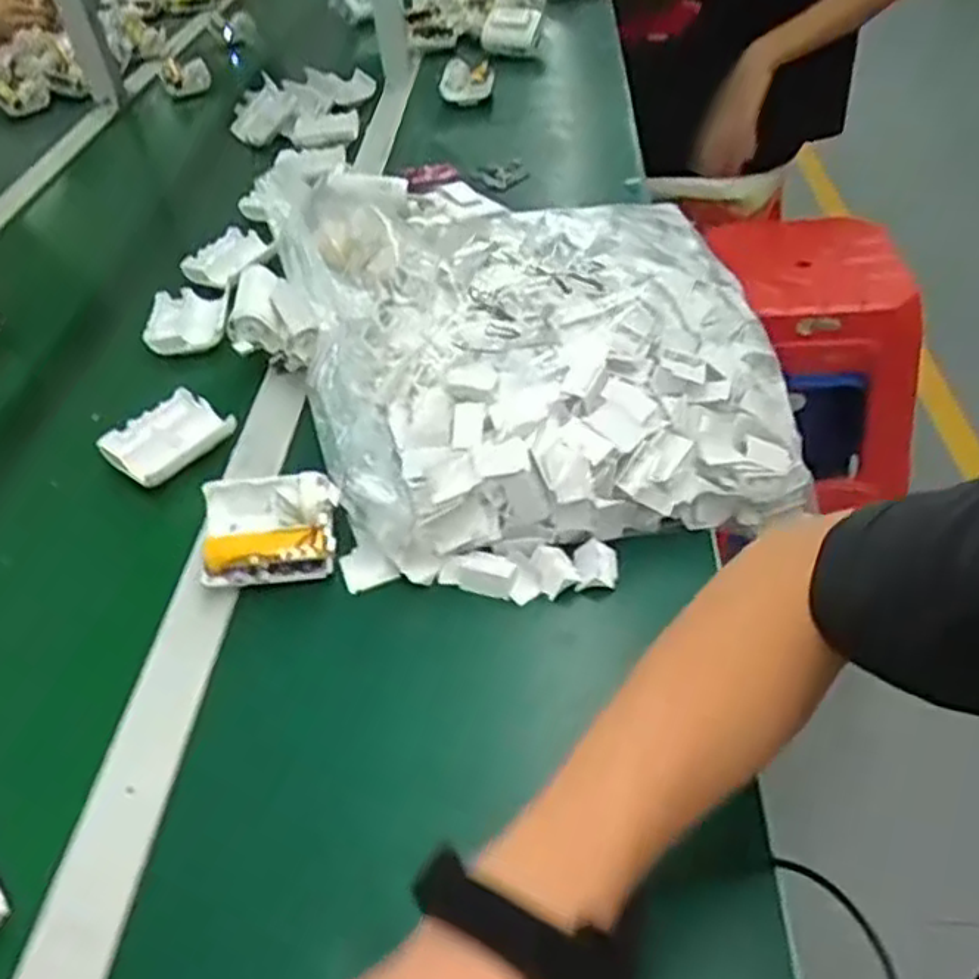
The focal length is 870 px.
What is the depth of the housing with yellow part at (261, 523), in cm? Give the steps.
Opposite edges: (201, 541), (336, 541)
Actual size ≈ 8.5 cm
Size in the image = 336 - 201 = 135 px
Distance from the camera = focal length · actual size / size in the image = 870 · 8.5 / 135 = 54.8 cm
